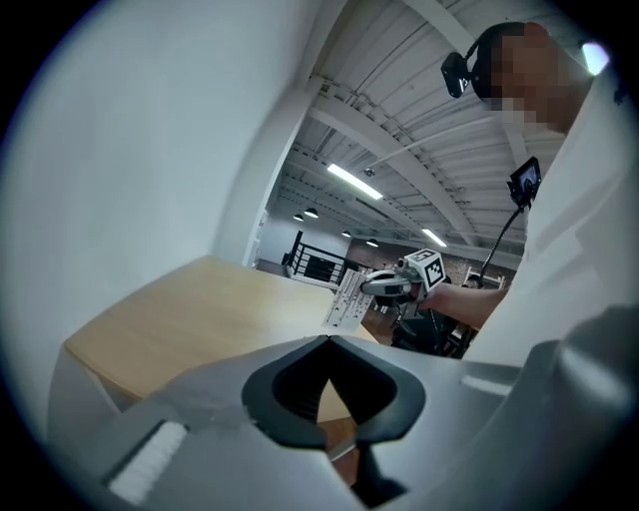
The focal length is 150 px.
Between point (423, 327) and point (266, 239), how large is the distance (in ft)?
15.362

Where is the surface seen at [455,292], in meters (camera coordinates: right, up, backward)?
(0.343, -0.090, -0.308)

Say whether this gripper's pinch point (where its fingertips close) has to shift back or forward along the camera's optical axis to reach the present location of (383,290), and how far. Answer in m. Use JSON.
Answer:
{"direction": "forward", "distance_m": 0.197}

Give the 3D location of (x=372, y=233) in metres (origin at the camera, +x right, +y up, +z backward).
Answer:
(1.744, 0.863, -5.000)

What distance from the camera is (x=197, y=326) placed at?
1.142 feet

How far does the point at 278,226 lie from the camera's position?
186.76 inches

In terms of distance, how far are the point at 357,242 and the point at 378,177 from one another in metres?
2.483

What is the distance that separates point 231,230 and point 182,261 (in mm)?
670

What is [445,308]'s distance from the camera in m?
0.317

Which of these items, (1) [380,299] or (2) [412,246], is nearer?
(1) [380,299]

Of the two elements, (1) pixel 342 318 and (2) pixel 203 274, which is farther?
(2) pixel 203 274

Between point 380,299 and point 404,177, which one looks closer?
point 380,299

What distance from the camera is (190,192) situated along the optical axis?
0.514 m

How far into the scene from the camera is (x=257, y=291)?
0.758 metres

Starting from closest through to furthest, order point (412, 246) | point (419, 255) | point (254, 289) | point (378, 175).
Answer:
1. point (419, 255)
2. point (254, 289)
3. point (378, 175)
4. point (412, 246)

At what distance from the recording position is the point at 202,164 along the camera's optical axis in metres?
0.513

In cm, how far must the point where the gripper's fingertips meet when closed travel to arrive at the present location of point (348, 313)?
23.4

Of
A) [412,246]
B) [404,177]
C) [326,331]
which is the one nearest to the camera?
[326,331]

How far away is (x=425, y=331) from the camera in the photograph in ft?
3.864

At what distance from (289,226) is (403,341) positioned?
444.7 cm

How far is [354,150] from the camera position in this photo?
2.406m

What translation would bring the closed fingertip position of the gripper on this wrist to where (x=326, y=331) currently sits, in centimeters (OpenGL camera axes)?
(1.3, -26.8, -50.7)

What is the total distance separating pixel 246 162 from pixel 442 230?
4.906 meters

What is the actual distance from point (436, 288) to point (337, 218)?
488.5cm

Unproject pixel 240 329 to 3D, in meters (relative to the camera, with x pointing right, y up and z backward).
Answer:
(-0.268, -0.235, -0.430)

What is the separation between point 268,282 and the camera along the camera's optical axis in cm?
95.5

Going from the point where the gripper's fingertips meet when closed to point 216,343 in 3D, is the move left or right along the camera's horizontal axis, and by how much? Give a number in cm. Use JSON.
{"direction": "left", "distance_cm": 29.9}
